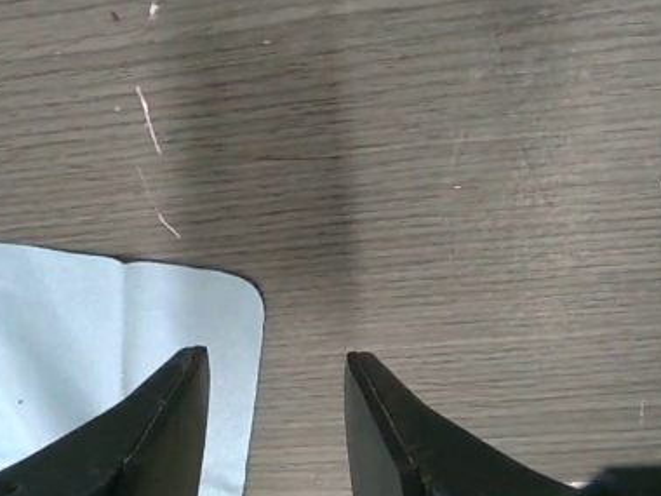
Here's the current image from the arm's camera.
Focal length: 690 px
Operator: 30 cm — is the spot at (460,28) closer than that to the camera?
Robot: yes
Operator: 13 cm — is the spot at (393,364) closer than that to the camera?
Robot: no
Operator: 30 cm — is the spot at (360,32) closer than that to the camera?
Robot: yes
